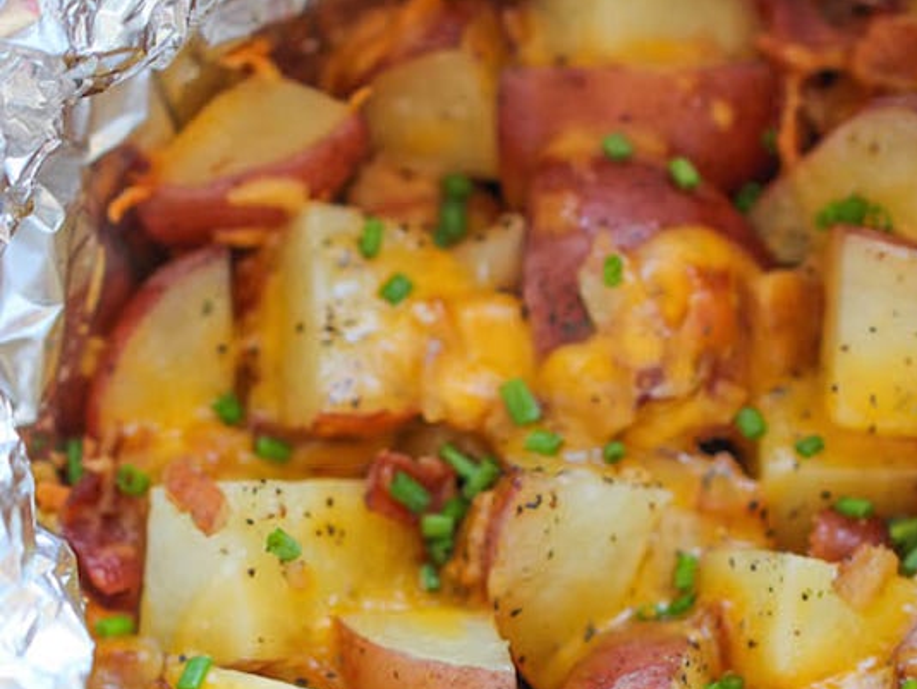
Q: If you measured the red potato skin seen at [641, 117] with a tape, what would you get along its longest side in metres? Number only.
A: 0.042
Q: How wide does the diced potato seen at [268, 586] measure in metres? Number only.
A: 0.025
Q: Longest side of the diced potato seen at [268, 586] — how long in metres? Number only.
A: 0.039
